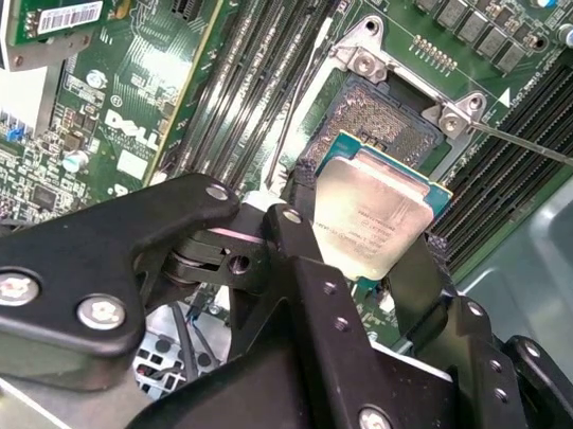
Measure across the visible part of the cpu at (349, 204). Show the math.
Physical size ≈ 4.1 cm
Opposite edges: (316, 185), (412, 242)
Apparent size = √((412 − 316)² + (242 − 185)²) = 112 px
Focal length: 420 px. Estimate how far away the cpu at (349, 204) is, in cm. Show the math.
Depth = focal length × physical size / apparent size = 420 × 4.1 / 112 = 15.4 cm
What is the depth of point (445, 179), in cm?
20.7
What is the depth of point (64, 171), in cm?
21.6
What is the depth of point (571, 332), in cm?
16.6
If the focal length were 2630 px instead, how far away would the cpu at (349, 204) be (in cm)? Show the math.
Depth = focal length × physical size / apparent size = 2630 × 4.1 / 112 = 96.3 cm
